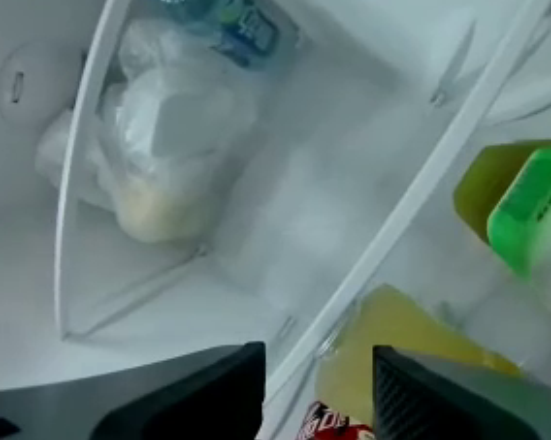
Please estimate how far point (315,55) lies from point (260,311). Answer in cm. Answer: 38.8
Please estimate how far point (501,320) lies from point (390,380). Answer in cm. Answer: 36.6
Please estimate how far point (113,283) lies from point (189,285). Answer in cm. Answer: 10.9
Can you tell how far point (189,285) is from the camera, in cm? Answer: 43.9
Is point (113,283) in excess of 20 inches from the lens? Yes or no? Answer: No
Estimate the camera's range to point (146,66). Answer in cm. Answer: 21.6
